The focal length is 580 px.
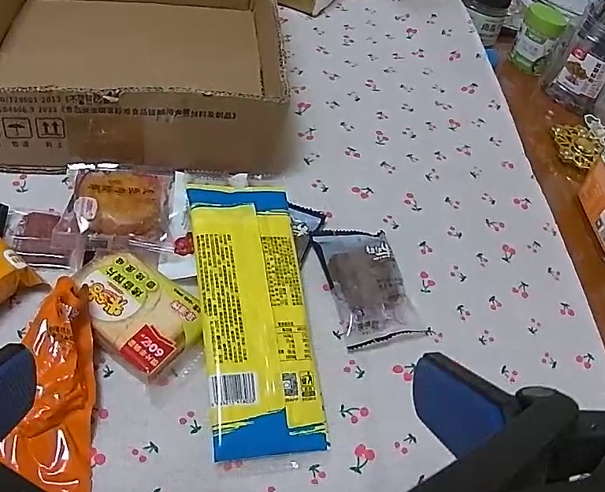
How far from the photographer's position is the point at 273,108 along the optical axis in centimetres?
39.3

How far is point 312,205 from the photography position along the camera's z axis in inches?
17.43

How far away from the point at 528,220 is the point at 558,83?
227 millimetres

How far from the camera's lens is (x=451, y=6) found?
0.608 m

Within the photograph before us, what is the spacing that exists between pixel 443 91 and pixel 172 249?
1.136ft

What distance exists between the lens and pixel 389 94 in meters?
0.558

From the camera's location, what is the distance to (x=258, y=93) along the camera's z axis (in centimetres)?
49.3

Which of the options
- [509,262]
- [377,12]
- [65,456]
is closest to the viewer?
[65,456]

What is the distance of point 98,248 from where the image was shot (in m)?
0.350

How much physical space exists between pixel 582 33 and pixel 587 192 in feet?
0.651

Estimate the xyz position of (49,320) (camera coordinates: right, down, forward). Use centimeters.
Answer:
(-14.4, 4.4, 31.4)

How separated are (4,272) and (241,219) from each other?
152 mm

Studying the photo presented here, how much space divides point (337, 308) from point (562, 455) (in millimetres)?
306

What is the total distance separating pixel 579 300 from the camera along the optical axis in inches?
17.37

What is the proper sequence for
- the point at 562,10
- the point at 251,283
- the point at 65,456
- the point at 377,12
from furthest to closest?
1. the point at 562,10
2. the point at 377,12
3. the point at 251,283
4. the point at 65,456

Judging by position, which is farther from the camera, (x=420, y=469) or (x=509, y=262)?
(x=509, y=262)

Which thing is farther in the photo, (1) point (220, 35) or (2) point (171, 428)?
(1) point (220, 35)

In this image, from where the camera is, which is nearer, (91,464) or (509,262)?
(91,464)

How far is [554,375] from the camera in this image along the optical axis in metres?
0.391

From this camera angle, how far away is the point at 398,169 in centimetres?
48.8

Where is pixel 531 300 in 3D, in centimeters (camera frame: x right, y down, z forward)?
(17.9, 4.3, 43.2)

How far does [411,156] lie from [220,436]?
30.3 centimetres

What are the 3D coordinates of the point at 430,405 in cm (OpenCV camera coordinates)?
(3.1, 3.7, 13.3)
